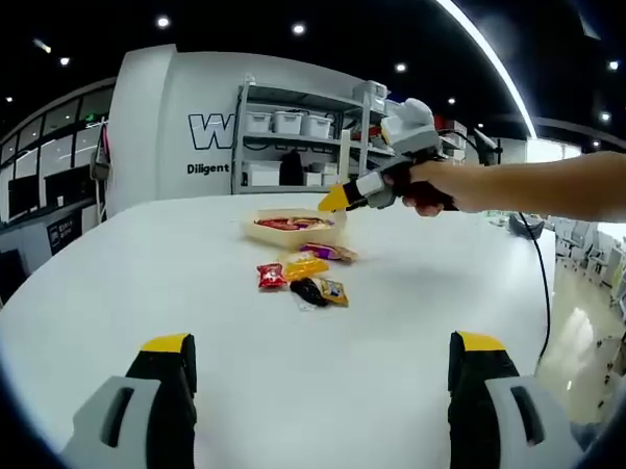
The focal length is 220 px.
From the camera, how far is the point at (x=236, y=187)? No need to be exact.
The point at (x=236, y=187) sits about 2087 millimetres away.
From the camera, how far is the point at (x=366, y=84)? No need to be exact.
The point at (x=366, y=84) sits about 2497 millimetres away.
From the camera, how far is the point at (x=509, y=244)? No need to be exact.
The point at (x=509, y=244) sits about 452 millimetres away.
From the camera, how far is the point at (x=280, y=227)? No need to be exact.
The point at (x=280, y=227) sits about 413 millimetres away.
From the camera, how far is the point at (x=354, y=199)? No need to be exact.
The point at (x=354, y=199) sits about 272 millimetres away.
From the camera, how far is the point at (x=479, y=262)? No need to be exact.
The point at (x=479, y=262) sits about 325 millimetres away.
